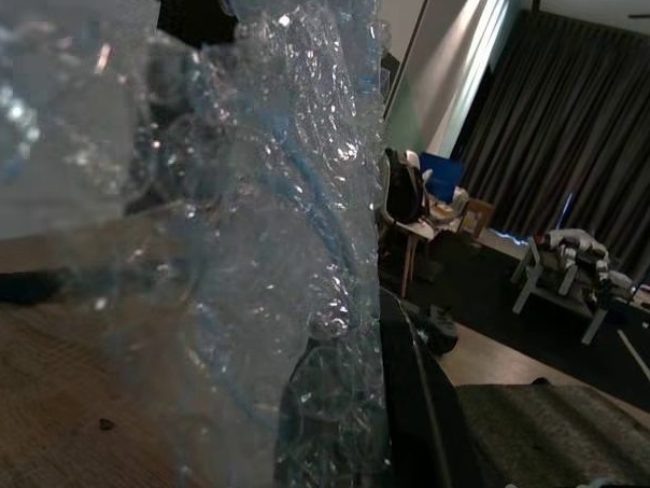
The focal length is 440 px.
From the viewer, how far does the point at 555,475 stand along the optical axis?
1.137ft

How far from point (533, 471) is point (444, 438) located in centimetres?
35.7

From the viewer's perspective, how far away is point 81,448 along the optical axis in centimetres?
26.5

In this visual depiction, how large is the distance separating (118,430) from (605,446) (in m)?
0.41

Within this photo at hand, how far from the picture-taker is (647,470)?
37.7cm

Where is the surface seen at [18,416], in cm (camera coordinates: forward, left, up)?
(27.8, 19.7, -11.1)

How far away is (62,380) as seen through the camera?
31.7 centimetres

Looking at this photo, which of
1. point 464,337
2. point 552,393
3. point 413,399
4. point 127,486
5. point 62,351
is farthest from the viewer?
point 464,337

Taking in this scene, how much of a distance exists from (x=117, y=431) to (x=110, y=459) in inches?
0.93

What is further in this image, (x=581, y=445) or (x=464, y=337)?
(x=464, y=337)

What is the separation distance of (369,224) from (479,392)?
0.41m

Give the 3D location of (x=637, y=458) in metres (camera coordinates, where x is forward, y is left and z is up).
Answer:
(0.390, -0.280, -0.192)

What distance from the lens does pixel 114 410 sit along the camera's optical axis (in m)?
0.30

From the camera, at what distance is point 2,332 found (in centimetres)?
34.4

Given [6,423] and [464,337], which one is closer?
[6,423]

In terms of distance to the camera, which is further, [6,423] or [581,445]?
[581,445]

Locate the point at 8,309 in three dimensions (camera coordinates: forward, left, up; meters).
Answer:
(0.370, 0.272, -0.056)

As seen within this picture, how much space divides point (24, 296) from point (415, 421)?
42.0 centimetres

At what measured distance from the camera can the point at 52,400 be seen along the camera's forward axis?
0.976ft

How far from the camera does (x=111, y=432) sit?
0.925 feet

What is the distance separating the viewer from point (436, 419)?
65mm

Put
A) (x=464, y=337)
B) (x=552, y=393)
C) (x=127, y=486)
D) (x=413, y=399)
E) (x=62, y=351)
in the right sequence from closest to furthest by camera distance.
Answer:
(x=413, y=399) < (x=127, y=486) < (x=62, y=351) < (x=552, y=393) < (x=464, y=337)

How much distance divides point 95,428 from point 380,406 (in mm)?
281
